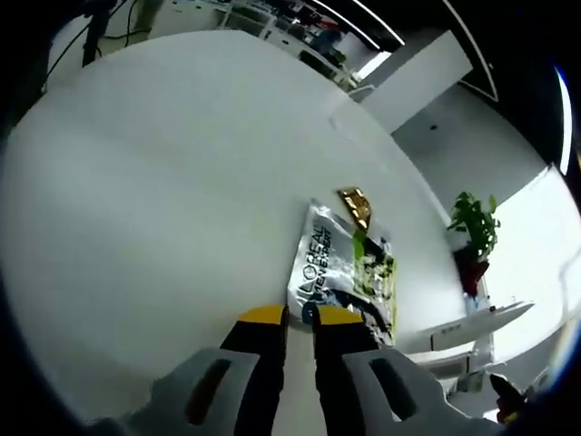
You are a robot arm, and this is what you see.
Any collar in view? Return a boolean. False
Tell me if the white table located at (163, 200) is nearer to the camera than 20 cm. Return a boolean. True
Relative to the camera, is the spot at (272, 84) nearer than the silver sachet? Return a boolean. False
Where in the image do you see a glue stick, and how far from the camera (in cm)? No glue stick visible.
